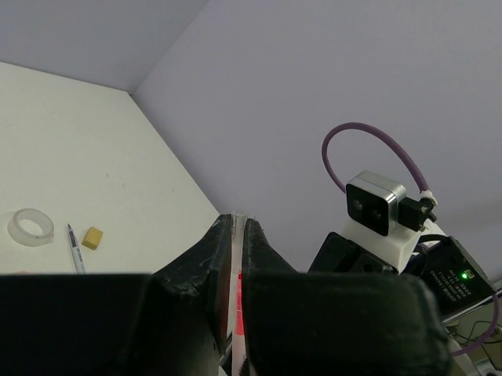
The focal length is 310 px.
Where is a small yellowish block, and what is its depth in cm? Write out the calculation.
Pixel: (92, 236)
Endpoints: (88, 246), (97, 229)
Size in the image = sqrt((97 - 88)**2 + (246 - 229)**2) = 19 px
Physical size ~ 3.2 cm
Distance from the camera = focal length * physical size / size in the image = 310 * 3.2 / 19 = 52.2 cm
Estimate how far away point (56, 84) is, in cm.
68.6
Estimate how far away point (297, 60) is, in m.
0.78
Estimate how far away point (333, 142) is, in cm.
78.1
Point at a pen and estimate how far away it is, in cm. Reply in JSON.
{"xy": [75, 251], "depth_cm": 45.4}
